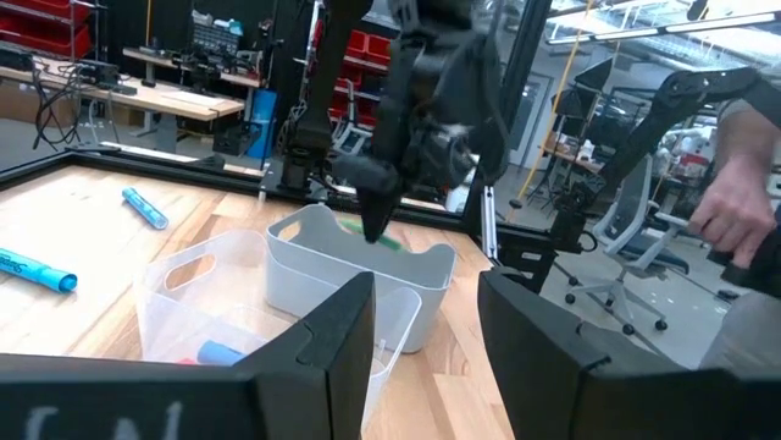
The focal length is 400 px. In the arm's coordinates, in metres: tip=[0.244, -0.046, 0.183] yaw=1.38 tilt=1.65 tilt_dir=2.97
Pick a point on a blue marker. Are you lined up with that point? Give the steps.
Blue marker: at (55, 282)
Going straight down, the gripper lands: below the image
Error right in the image ≈ -0.283 m
Error up in the image ≈ 0.228 m
Image right, in the arm's axes = (cos(yaw), sin(yaw)) = (cos(1.38), sin(1.38)) = (0.190, 0.982)
Image up, in the arm's axes = (-sin(yaw), cos(yaw)) = (-0.982, 0.190)
Move = error right · image right + error up · image up = -0.283 · (0.190, 0.982) + 0.228 · (-0.982, 0.190) = (-0.278, -0.235) m
Target = tip + move = (0.244, -0.046) + (-0.278, -0.235) = (-0.034, -0.281) m
Length of the move = √((-0.278)² + (-0.235)²) = 0.364 m
Lined up (within 0.02 m)? 0.364 ≥ 0.02, so no
